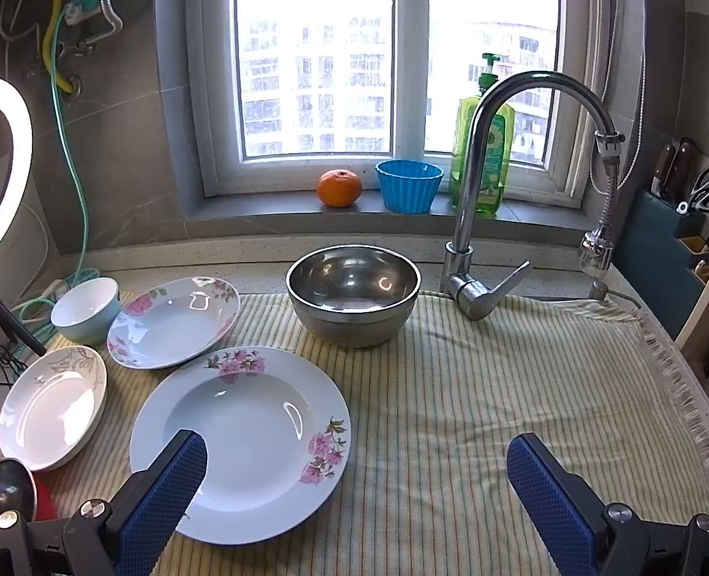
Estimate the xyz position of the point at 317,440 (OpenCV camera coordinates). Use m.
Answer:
(-0.031, 0.127, 0.279)

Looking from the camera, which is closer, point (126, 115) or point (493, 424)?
point (493, 424)

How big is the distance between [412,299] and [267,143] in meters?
0.478

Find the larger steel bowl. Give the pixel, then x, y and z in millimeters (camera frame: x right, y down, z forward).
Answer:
(354, 296), at (0, 10, 427)

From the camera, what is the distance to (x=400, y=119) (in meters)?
0.608

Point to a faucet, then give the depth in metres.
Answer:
[466, 182], 0.395 metres

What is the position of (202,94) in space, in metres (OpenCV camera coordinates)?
(-0.278, -0.370, 0.556)

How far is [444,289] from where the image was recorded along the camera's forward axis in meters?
0.477

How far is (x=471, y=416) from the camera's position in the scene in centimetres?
31.9

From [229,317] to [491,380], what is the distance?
0.307m

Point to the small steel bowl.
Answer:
(3,499)

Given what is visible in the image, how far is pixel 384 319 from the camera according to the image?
0.347m

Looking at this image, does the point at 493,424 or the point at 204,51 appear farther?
the point at 204,51

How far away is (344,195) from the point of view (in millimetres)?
576

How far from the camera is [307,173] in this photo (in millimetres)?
659

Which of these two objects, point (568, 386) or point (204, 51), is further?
point (204, 51)

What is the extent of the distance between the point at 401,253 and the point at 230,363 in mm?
362

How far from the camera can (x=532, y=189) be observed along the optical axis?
671mm

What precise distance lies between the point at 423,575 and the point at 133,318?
44.3 centimetres

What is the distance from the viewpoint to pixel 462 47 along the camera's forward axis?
0.543 m
